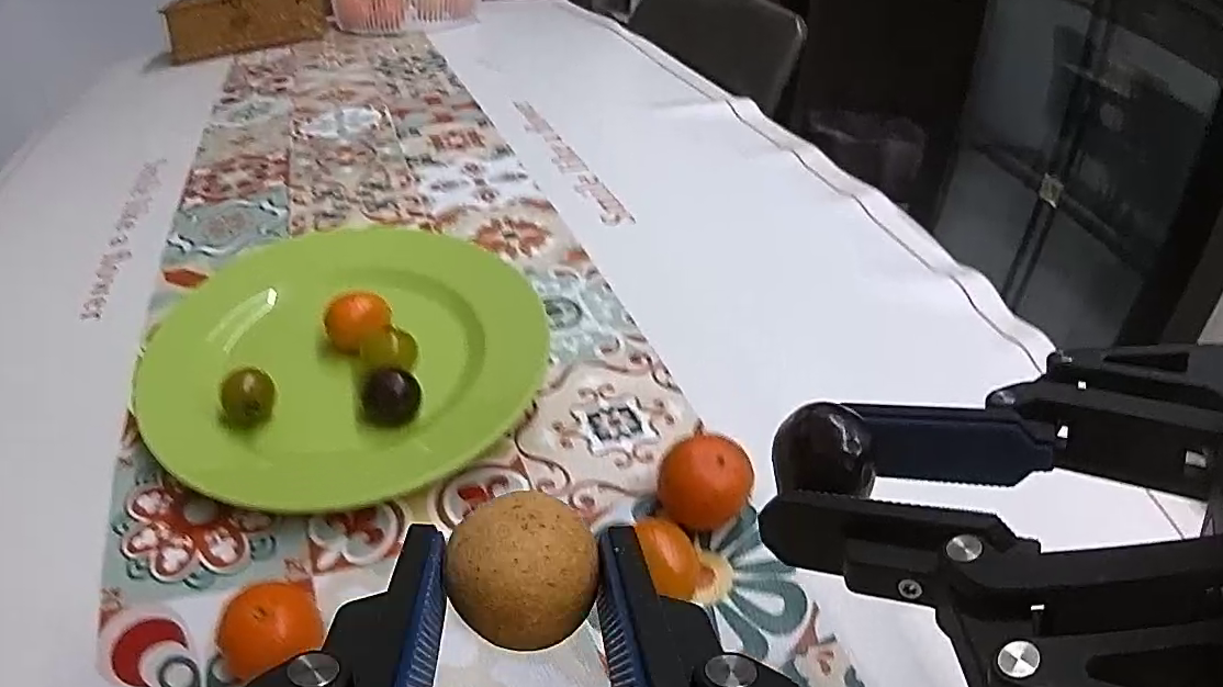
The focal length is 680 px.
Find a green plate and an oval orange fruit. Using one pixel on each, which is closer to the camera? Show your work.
Green plate: pixel (475, 318), depth ≈ 36.8 cm
Oval orange fruit: pixel (707, 472), depth ≈ 26.2 cm
Compare the depths: 26.2 < 36.8
Answer: oval orange fruit
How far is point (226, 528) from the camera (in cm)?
27.4
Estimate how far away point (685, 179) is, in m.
0.54
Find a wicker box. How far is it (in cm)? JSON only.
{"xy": [275, 11], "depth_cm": 88.3}
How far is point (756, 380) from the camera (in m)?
0.35
